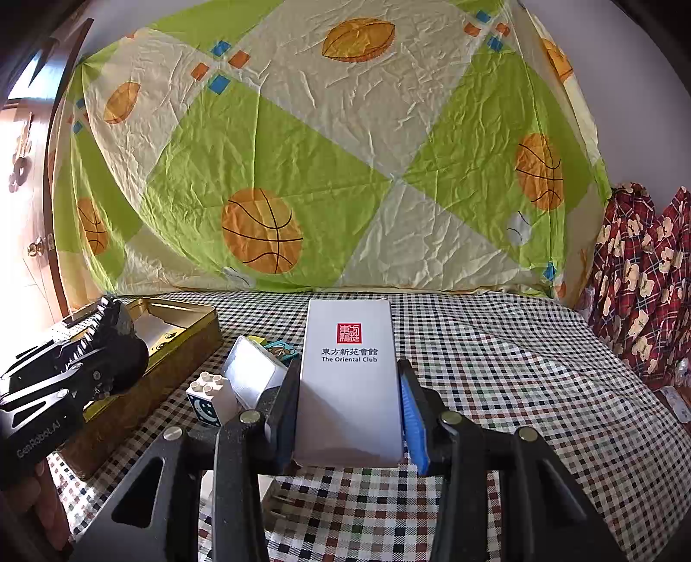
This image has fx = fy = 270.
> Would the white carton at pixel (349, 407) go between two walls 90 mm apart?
yes
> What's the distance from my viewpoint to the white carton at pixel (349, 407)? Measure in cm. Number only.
9.6
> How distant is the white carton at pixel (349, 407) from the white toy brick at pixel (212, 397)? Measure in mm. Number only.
149
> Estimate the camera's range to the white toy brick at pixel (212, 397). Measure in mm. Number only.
186
